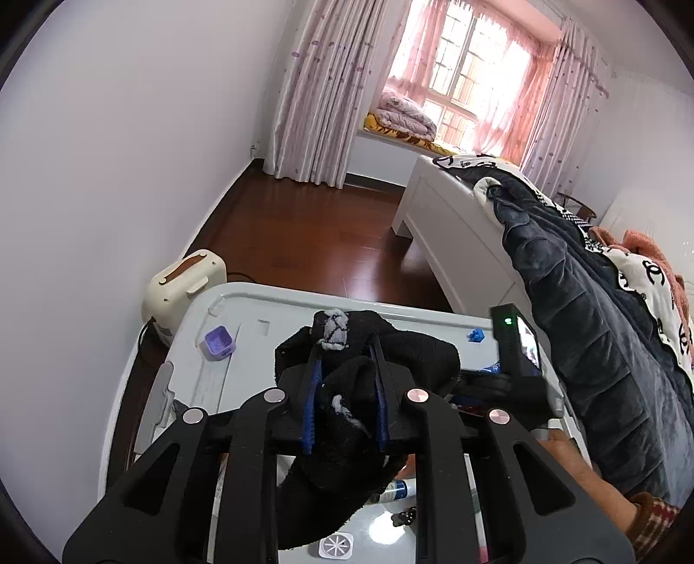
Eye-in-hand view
Q: depth of pixel (x=531, y=102)
No need to be exact.
A: 179 cm
Q: Not the pixel distance, the real one: how far is pixel (x=217, y=429) from pixel (x=531, y=102)? No need to be exact.
A: 320 cm
Q: How far away from the viewer does pixel (x=301, y=150) sit? No need to be exact.
A: 156 cm
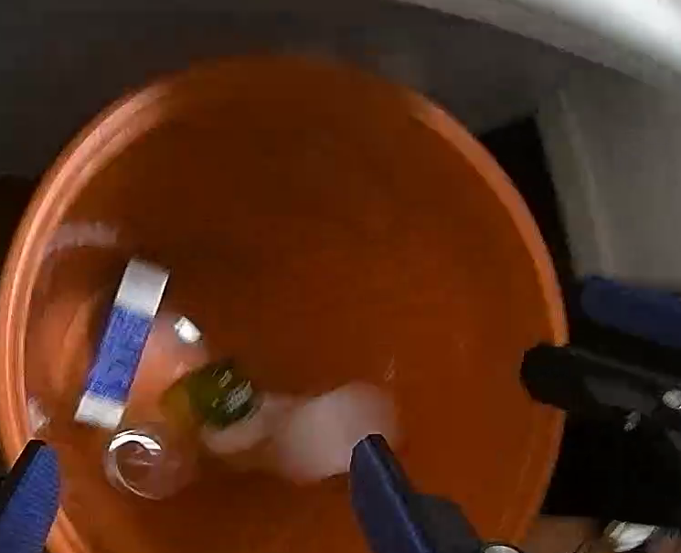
Q: depth of pixel (x=570, y=152)
No need to be exact.
A: 53 cm
Q: Not the pixel distance, the real one: how far is pixel (x=110, y=437) from pixel (x=204, y=329)? No need to be exact.
A: 9 cm
Q: How far away from the viewer does pixel (x=519, y=101) sit? No need to be exact.
A: 39 cm
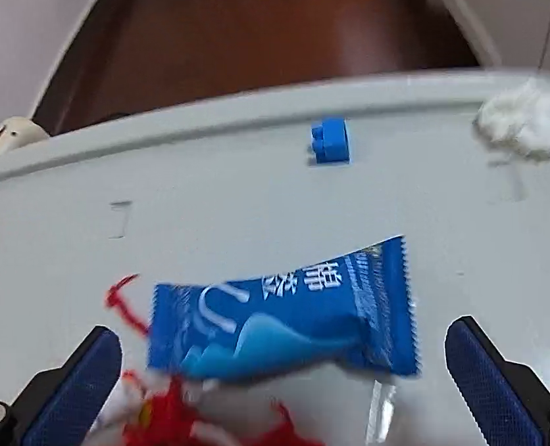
Q: depth of pixel (x=402, y=276)
No need to be exact.
A: 16 cm
Q: Not the pixel distance, the real one: how far is pixel (x=457, y=201) from pixel (x=53, y=389)? No need to be exact.
A: 18 cm
Q: How far away from the viewer does pixel (x=53, y=389) sit? No need to be exact.
A: 7 cm
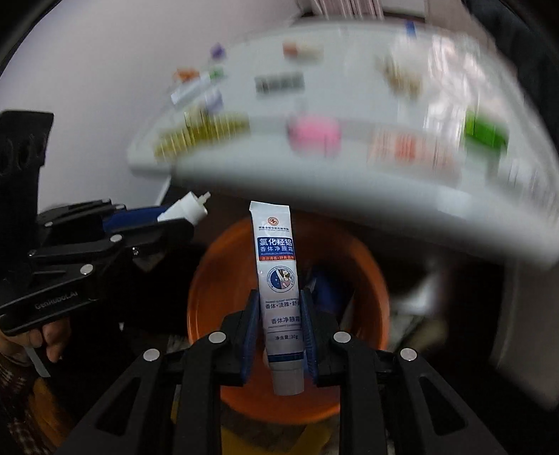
Q: depth of pixel (x=391, y=278)
No need to be exact.
A: 42 cm
Q: Not the pixel distance, the real one: how far is pixel (x=374, y=159) from pixel (x=416, y=358)? No need to be exact.
A: 14 cm
Q: How far away from the viewer does pixel (x=143, y=89) sit? No need to be exact.
A: 47 cm
